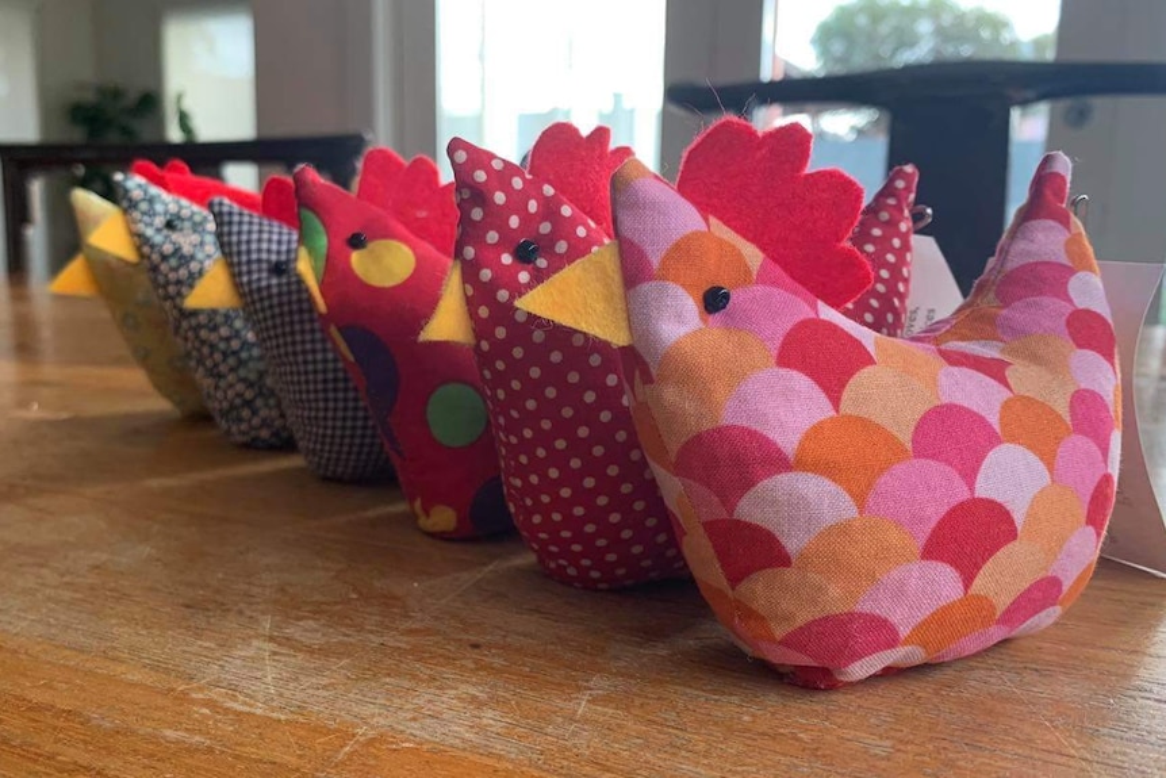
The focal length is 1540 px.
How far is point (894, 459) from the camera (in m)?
0.316
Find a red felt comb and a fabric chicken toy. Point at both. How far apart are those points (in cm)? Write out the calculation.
Red felt comb: pixel (779, 203), depth ~ 33.1 cm
Fabric chicken toy: pixel (873, 439), depth ~ 31.6 cm
Gap across the image ~ 5.3 cm
Depth gap = 33.1 - 31.6 = 1.5 cm
Distance = sqrt(gap across the image**2 + depth gap**2) = sqrt(5.3**2 + 1.5**2) = 5.5 cm
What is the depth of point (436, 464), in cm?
42.1
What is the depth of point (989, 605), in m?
0.327
